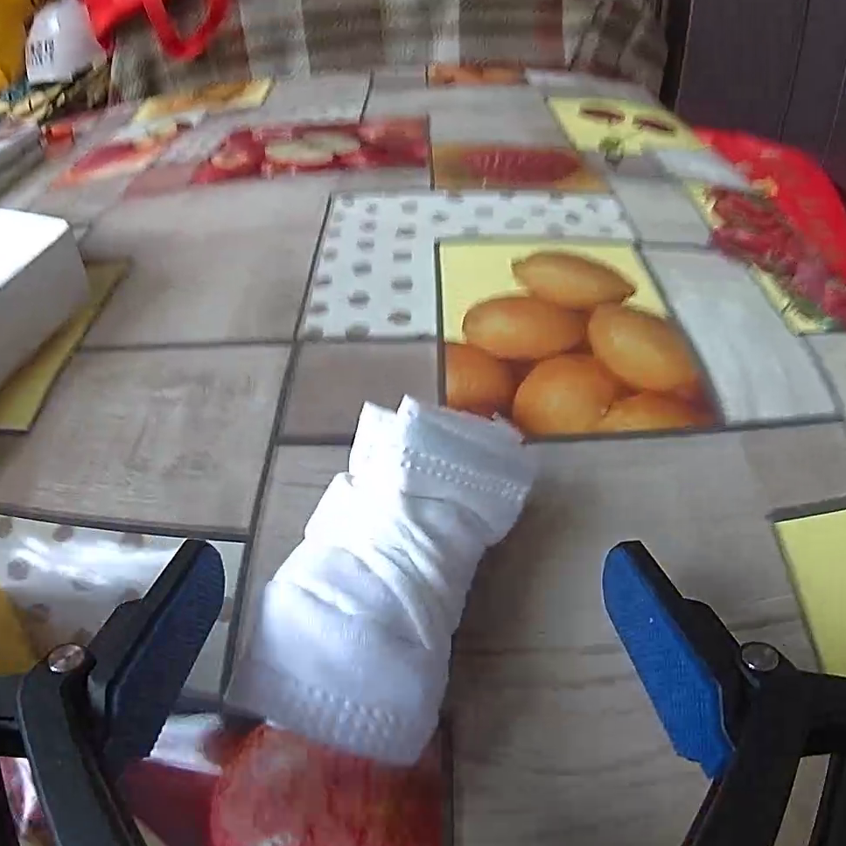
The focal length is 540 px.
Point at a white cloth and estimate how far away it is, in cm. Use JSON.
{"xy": [343, 660], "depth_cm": 9.3}
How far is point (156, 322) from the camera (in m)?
0.22
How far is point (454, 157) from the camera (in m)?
0.32
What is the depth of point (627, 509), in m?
0.15
